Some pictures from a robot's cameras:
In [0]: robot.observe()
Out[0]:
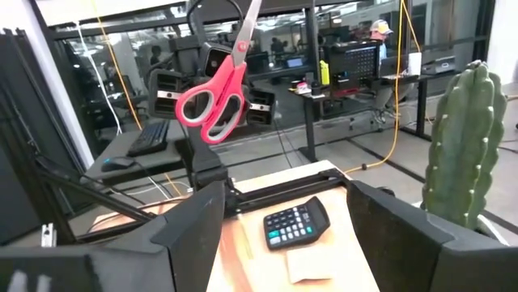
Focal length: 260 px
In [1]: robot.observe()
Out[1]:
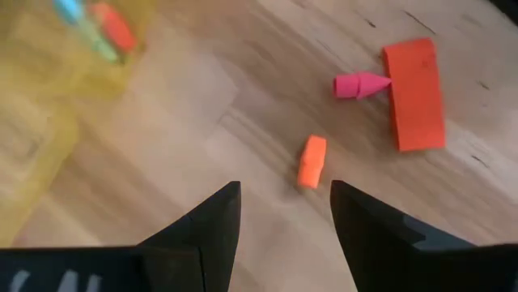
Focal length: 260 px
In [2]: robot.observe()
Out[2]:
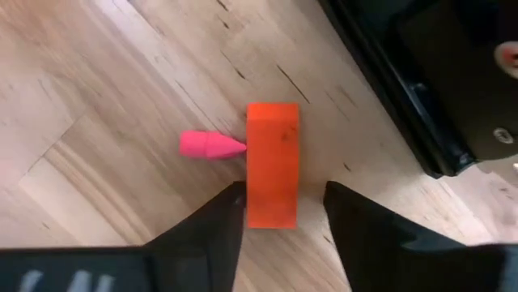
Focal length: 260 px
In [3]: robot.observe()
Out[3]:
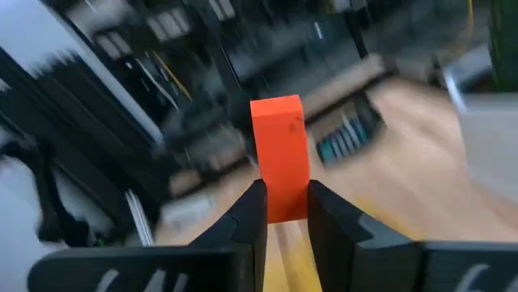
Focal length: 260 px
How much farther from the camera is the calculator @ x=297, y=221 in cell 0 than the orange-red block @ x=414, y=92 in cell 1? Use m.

0.496 m

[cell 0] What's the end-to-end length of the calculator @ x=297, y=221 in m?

0.152 m

